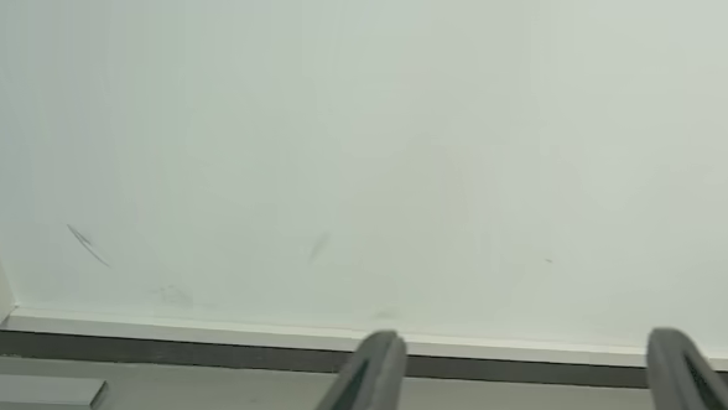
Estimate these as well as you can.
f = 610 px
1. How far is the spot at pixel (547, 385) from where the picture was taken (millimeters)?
roughly 766 mm
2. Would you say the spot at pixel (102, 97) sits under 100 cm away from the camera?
yes
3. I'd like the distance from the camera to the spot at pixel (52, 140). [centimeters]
roughly 68 cm
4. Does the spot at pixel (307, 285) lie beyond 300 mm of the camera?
yes
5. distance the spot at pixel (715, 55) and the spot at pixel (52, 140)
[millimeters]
roughly 662 mm
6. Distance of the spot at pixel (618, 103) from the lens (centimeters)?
roughly 60 cm
